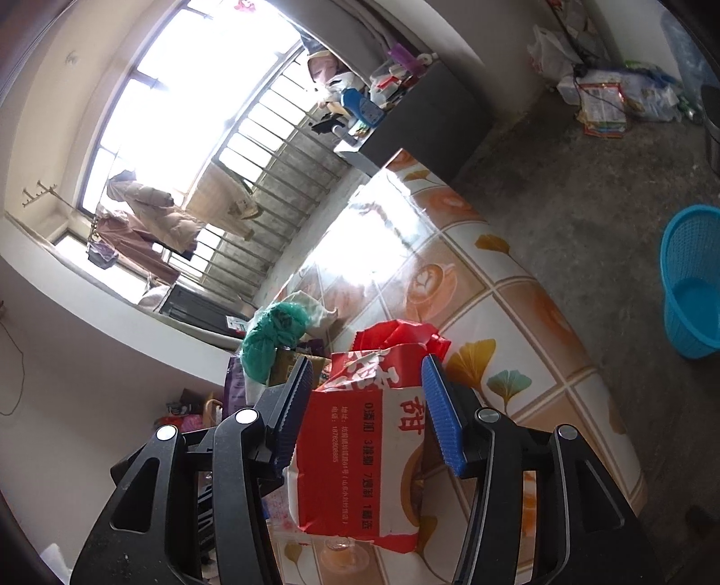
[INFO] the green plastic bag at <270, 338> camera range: 0.324 m.
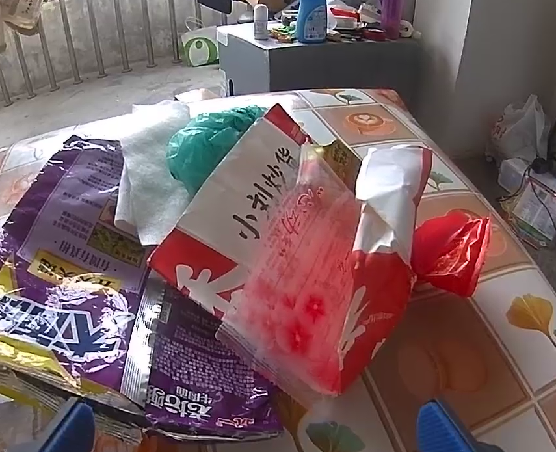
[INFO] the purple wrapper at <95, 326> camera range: 0.177 m.
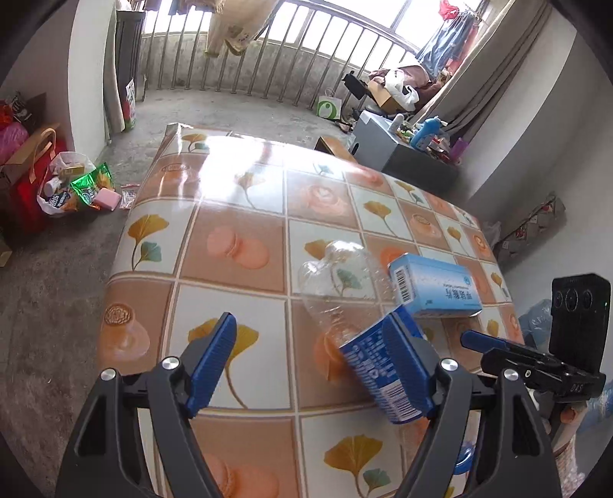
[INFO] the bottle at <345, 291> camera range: 0.233 m.
